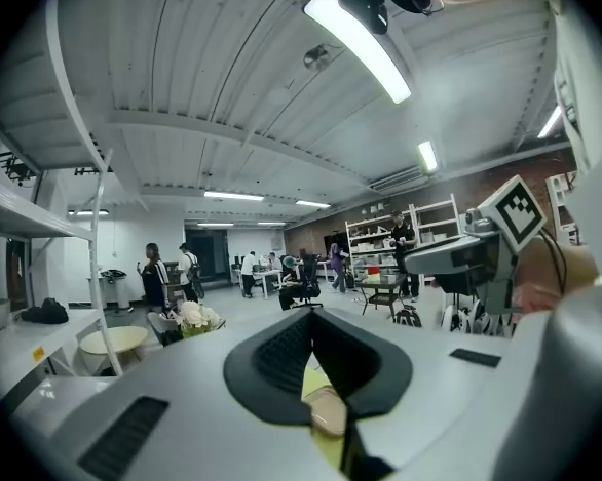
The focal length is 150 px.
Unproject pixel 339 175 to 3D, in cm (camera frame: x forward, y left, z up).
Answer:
(300.1, -79.8, 134.6)

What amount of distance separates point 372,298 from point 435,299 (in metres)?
1.344

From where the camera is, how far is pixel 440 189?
3.035 meters

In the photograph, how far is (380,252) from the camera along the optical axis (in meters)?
4.088

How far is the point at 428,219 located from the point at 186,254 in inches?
234.31

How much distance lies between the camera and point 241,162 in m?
2.474

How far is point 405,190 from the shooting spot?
3741 mm

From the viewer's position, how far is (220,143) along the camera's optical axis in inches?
73.40

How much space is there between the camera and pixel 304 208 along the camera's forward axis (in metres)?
5.406

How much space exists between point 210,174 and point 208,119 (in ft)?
4.451

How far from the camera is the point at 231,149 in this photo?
2.059 metres

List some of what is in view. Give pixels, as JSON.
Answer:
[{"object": "tray", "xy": [328, 415]}]

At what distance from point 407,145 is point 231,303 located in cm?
549.5

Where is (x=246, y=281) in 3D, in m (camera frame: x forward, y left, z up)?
(4.427, 1.634, -1.230)

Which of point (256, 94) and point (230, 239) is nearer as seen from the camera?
point (256, 94)

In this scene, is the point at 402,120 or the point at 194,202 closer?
the point at 402,120

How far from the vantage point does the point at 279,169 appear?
9.544ft

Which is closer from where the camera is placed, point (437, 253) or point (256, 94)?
point (437, 253)
